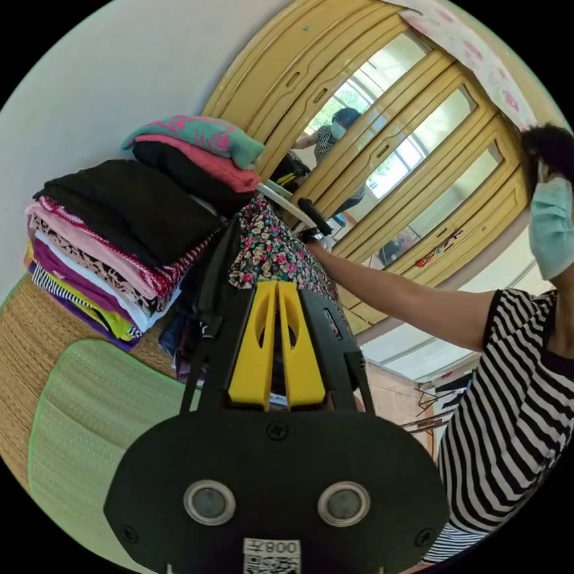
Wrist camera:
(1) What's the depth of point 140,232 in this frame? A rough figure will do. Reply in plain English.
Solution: Maybe 17 cm.
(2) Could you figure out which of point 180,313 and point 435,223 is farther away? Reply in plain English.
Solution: Point 435,223, it's more distant.
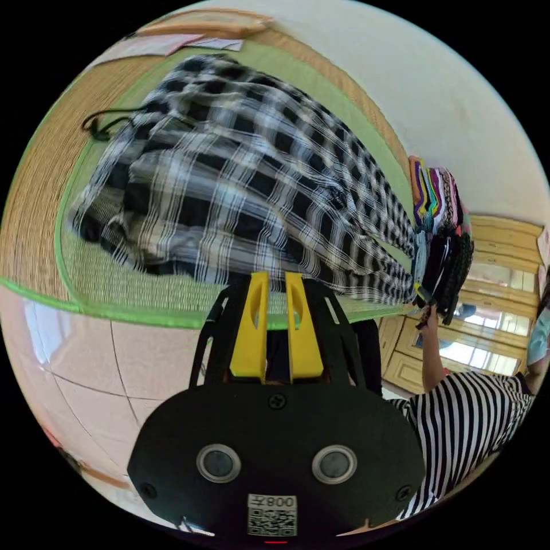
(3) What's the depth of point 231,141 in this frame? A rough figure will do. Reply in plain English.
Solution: Maybe 14 cm.
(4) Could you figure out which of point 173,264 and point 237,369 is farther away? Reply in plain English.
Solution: Point 173,264, it's more distant.
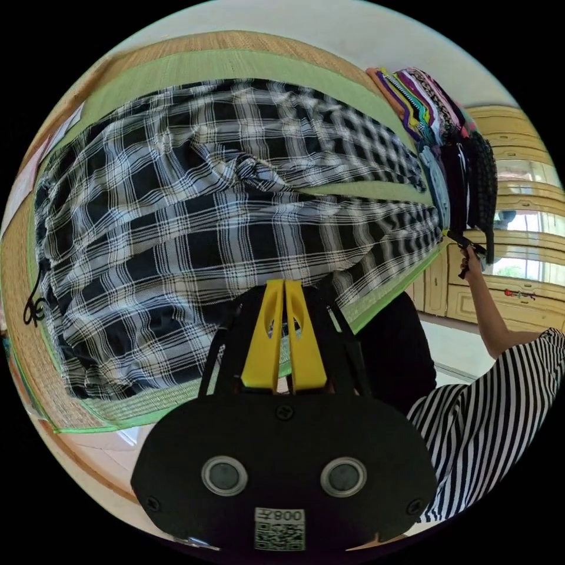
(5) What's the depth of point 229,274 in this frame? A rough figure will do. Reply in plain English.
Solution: Maybe 15 cm.
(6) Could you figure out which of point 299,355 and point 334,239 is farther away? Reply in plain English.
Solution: Point 334,239, it's more distant.
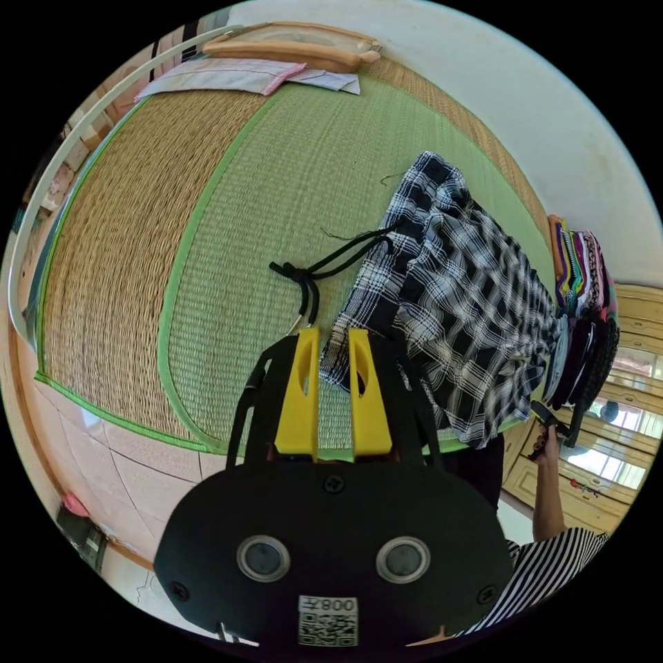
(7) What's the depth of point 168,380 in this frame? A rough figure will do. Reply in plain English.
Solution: Maybe 12 cm.
